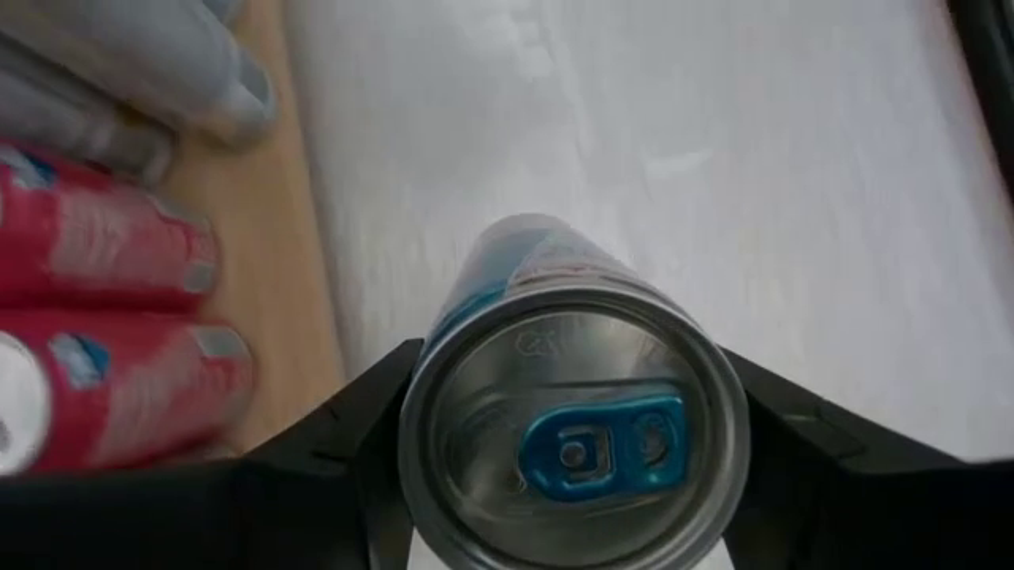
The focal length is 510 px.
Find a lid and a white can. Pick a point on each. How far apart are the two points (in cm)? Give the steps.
Lid: at (572, 426), depth ≈ 7.2 cm
White can: at (152, 49), depth ≈ 19.8 cm
Gap across the image ≈ 18.5 cm
Depth gap = 19.8 − 7.2 = 12.6 cm
Distance = √(gap across the image² + depth gap²) = √(18.5² + 12.6²) = 22.4 cm
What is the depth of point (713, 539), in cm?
7.4
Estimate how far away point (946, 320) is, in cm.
32.2
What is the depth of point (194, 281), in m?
0.26
